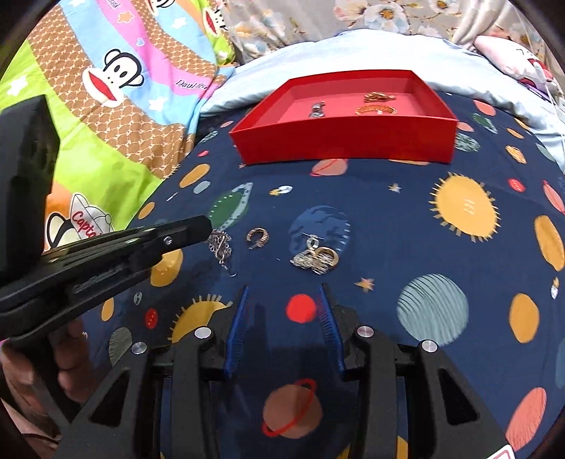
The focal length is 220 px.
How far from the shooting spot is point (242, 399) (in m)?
0.108

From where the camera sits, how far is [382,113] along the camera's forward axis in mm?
254

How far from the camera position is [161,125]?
43.1cm

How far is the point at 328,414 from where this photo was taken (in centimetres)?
9.1

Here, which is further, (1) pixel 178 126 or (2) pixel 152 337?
(1) pixel 178 126

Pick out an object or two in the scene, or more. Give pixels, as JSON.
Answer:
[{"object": "silver filigree drop earring", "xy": [221, 244]}]

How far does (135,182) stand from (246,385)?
42.2cm

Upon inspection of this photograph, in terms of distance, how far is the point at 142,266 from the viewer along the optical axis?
8.7 centimetres

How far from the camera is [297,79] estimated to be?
338 millimetres

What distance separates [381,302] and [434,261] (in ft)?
0.162

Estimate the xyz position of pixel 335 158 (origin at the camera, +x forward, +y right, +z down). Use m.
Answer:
(0.213, 0.054, -0.083)

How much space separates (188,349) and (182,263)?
0.484 feet

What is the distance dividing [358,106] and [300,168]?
182mm

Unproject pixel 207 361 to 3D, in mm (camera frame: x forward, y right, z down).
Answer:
(63, -26, 42)

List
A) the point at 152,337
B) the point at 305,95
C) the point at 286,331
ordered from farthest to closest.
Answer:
the point at 305,95
the point at 152,337
the point at 286,331

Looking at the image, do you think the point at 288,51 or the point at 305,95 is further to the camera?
the point at 288,51

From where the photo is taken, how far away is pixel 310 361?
0.114 m

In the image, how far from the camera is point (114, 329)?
0.169 meters
